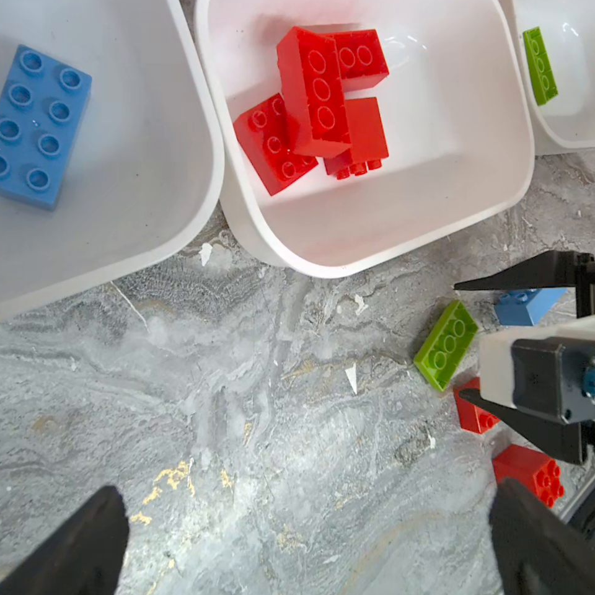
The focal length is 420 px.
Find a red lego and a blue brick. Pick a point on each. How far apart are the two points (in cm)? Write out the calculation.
Red lego: pixel (309, 71), depth ≈ 23.7 cm
Blue brick: pixel (24, 156), depth ≈ 18.7 cm
Offset across the image ≈ 14.0 cm
Depth offset = 23.7 - 18.7 = 5.0 cm
Distance = √(offset across the image² + depth offset²) = √(14.0² + 5.0²) = 14.9 cm
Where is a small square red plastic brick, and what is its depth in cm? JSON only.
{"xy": [260, 127], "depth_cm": 24.2}
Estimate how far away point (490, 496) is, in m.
0.353
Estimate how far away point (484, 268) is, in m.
0.372
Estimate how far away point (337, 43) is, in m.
0.274
